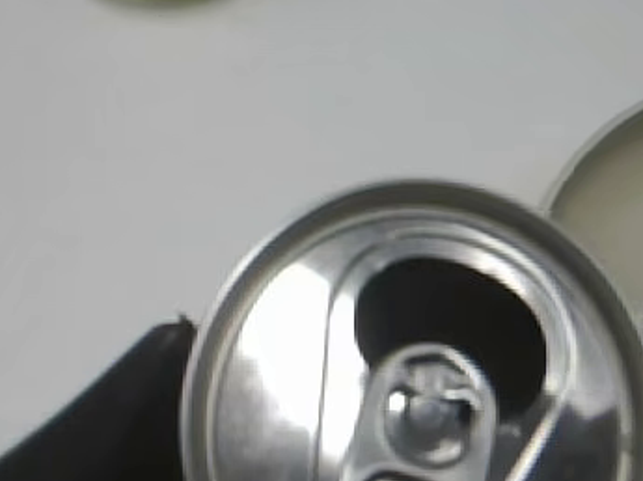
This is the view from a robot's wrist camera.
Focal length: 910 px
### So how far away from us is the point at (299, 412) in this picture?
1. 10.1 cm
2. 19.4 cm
1

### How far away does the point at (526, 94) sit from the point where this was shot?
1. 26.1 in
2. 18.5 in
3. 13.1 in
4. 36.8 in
3

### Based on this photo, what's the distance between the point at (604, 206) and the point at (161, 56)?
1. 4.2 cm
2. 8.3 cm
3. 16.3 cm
3

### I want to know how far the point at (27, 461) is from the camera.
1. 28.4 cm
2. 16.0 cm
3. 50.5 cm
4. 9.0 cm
4

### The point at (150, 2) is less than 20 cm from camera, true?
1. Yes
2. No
2

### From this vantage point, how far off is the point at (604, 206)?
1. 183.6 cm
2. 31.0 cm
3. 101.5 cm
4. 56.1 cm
2

